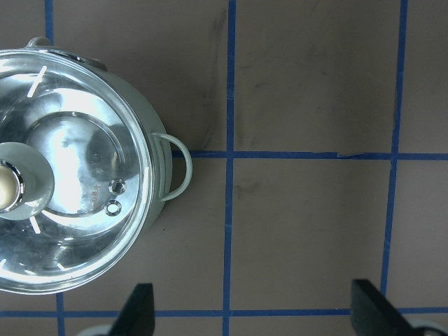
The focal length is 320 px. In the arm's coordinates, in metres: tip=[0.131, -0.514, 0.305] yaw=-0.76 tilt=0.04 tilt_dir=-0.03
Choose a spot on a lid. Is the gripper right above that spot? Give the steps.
Lid: pixel (59, 110)
Where the gripper would land: (227, 194)
Error right in the picture ≈ -0.201 m
Error up in the picture ≈ 0.116 m
Picture right, in the arm's axes = (cos(yaw), sin(yaw)) = (cos(-0.76), sin(-0.76)) = (0.725, -0.689)
Picture up, in the arm's axes = (-sin(yaw), cos(yaw)) = (0.689, 0.725)
Move = error right * picture right + error up * picture up = -0.201 * (0.725, -0.689) + 0.116 * (0.689, 0.725) = (-0.066, 0.223) m
Target = tip + move = (0.131, -0.514) + (-0.066, 0.223) = (0.065, -0.291) m
Distance to move = sqrt((-0.066)^2 + 0.223^2) = 0.233 m
Lined up (within 0.02 m)? 0.233 >= 0.02, so no
